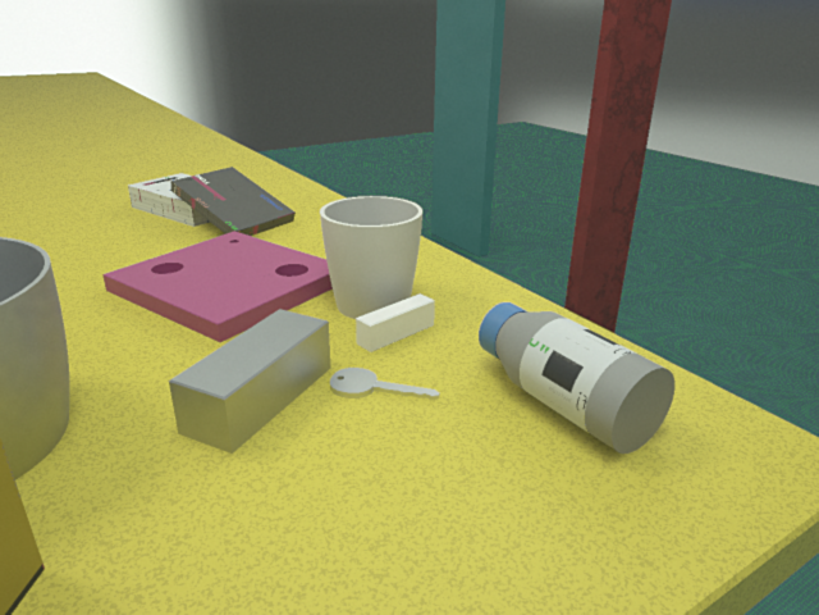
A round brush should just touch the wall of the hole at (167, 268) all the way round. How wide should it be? 2.2 cm.
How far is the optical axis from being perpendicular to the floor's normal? 26 deg.
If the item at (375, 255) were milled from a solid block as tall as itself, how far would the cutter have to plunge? 6.0 cm.
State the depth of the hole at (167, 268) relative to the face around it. 0.8 cm.
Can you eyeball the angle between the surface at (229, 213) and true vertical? 70 deg.
